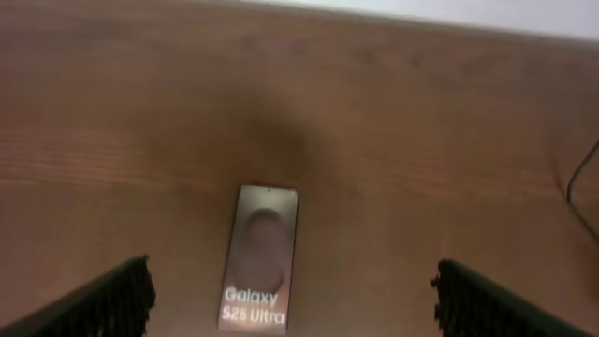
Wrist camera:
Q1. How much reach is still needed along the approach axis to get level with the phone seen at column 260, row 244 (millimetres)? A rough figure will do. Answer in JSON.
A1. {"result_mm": 217}

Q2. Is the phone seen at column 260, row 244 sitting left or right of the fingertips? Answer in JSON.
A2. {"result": "left"}

